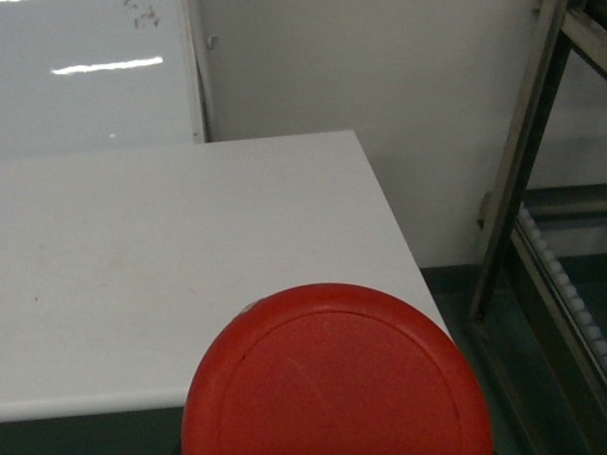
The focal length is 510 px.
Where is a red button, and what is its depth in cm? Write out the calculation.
Location: (336, 420)
Edges: (184, 417), (489, 417)
Span in pixels = 489 - 184 = 305 px
Real span ≈ 3.9 cm
Depth = focal length × real span / span in pixels = 510 × 3.9 / 305 = 6.5 cm
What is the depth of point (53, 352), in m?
0.502
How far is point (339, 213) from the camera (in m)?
0.662
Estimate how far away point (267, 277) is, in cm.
57.1
